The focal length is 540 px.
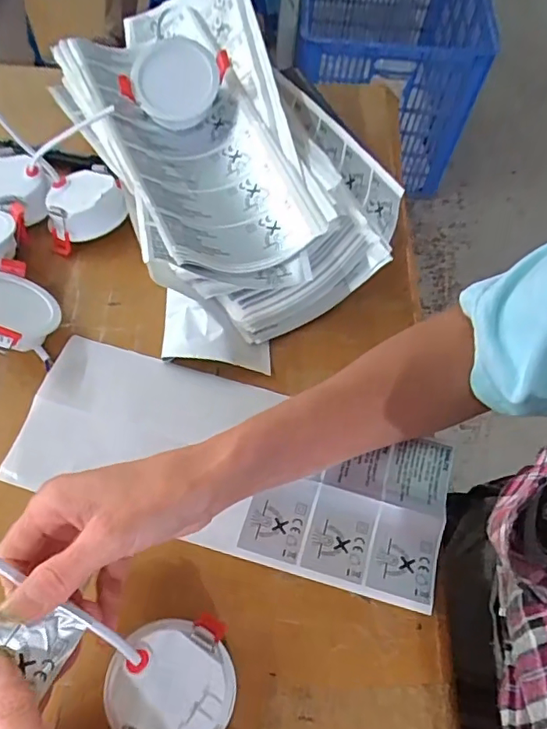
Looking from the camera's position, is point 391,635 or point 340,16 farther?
point 340,16

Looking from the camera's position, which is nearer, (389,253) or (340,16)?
(389,253)

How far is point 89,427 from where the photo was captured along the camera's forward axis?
1.203 feet

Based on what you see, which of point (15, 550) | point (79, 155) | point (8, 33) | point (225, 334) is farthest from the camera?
point (8, 33)

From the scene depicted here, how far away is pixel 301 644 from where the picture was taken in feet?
0.995

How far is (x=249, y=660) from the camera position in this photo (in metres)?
0.295

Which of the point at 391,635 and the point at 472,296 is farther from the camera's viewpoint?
the point at 472,296

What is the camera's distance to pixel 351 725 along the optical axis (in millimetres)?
281

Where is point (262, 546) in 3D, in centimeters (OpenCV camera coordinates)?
(-0.8, 12.0, 33.6)

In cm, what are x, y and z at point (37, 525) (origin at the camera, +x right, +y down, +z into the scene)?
(-12.0, 8.1, 25.4)

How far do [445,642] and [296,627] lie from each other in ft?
0.299

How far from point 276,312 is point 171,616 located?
240mm

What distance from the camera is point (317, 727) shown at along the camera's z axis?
0.915 feet

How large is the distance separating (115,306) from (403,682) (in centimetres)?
34.2

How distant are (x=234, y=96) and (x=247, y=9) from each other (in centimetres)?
8.0

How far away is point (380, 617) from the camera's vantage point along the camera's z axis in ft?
1.036

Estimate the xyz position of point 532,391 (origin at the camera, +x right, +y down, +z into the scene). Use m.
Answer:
(0.146, 0.018, 0.318)

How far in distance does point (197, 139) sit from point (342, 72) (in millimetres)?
1423

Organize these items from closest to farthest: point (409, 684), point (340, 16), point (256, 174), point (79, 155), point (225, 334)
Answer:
point (409, 684), point (225, 334), point (256, 174), point (79, 155), point (340, 16)

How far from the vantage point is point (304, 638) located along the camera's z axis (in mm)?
305

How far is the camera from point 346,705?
287 millimetres

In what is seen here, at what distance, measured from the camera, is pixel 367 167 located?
450 mm

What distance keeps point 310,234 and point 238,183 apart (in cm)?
8.8
